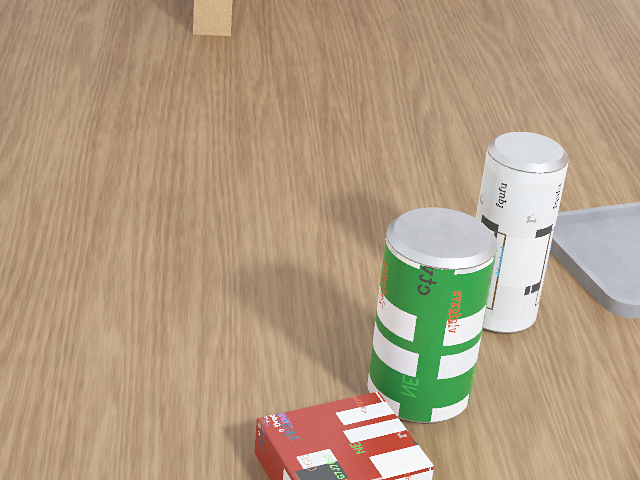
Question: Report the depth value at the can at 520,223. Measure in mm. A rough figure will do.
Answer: 824 millimetres.

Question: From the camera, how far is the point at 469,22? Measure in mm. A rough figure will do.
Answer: 1372 millimetres.

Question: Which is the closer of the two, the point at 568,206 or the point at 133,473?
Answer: The point at 133,473.

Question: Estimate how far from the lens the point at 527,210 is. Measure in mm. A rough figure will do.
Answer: 819 millimetres.

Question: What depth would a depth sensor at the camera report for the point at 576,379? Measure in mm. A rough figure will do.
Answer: 838 millimetres.

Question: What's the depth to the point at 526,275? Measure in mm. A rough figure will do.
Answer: 847 millimetres.

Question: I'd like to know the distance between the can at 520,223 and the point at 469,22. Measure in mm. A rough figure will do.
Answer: 593 millimetres.

